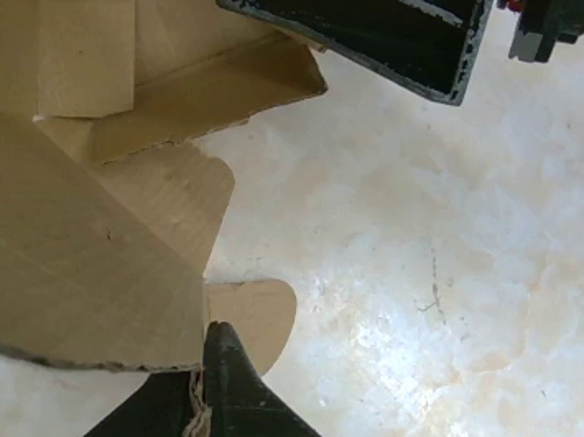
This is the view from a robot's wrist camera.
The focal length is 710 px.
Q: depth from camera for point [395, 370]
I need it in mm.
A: 299 mm.
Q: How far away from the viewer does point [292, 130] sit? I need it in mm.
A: 309 mm.
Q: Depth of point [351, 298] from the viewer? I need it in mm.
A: 300 mm.
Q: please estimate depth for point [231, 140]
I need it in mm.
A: 300 mm.
